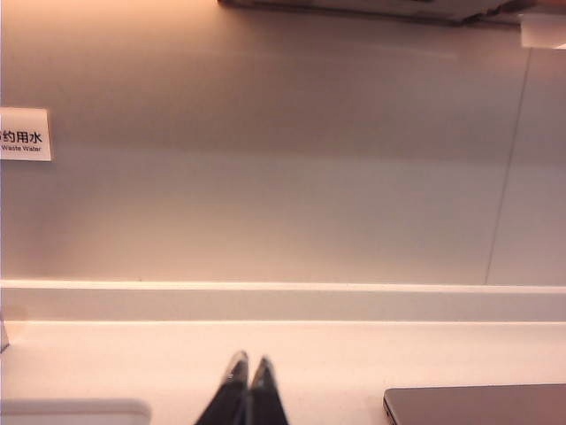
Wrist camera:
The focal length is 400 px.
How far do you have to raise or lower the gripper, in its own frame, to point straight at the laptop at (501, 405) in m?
0.273 down

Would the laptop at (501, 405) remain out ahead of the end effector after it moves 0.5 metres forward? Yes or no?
No

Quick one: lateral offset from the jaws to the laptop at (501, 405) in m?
0.213 right

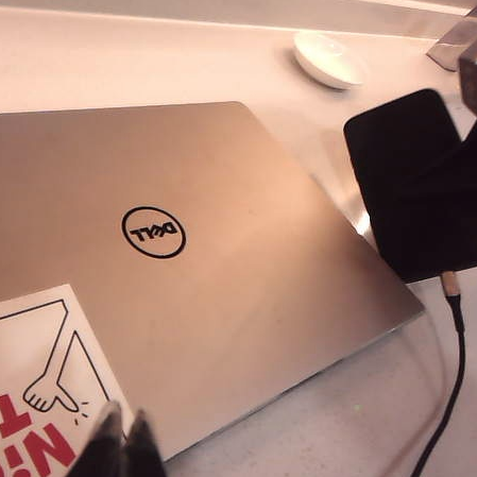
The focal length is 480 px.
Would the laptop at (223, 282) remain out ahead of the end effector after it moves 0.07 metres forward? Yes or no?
Yes

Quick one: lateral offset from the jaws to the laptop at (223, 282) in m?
0.037 right

